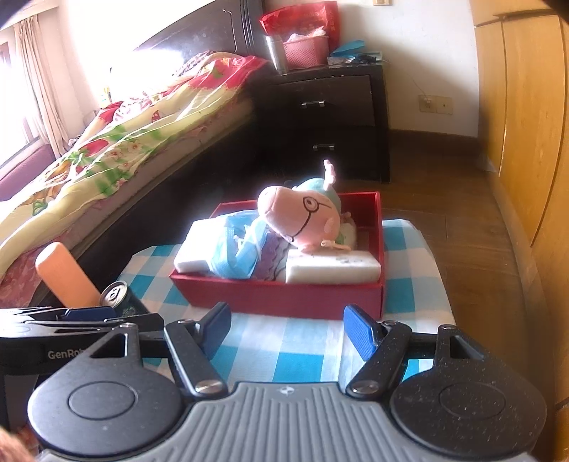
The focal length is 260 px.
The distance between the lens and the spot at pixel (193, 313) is 38.0 cm.
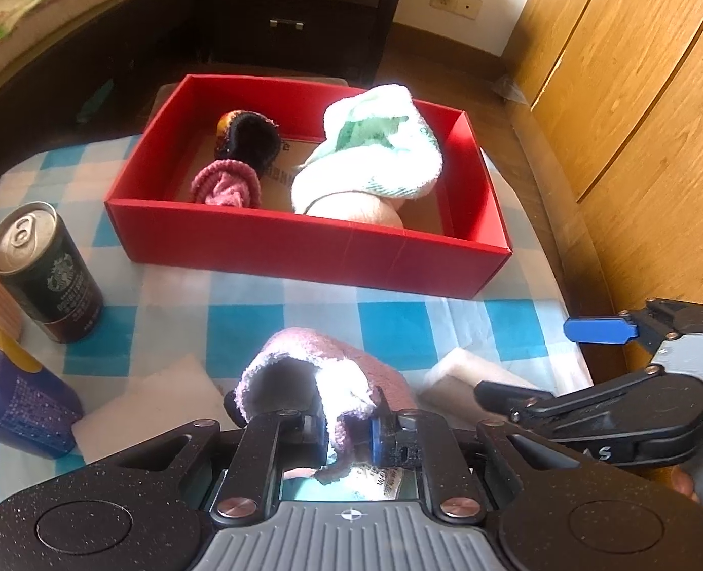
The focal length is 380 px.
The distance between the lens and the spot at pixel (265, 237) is 24.4 cm.
